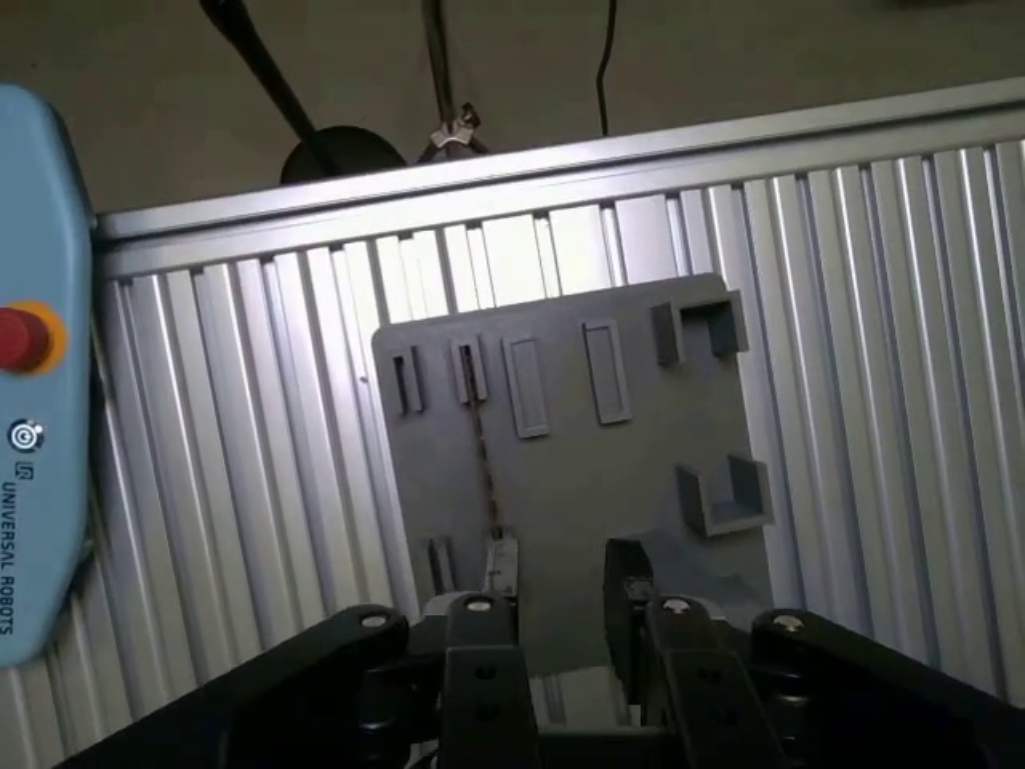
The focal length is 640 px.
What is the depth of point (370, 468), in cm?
36.5
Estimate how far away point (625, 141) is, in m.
0.37
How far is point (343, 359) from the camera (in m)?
0.36
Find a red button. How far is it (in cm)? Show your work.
Location: (23, 332)
Opposite edges: (25, 311), (25, 370)
Span in pixels = 370 - 311 = 59 px
Real span: about 2.9 cm
Depth = focal length * real span / span in pixels = 640 * 2.9 / 59 = 31.5 cm
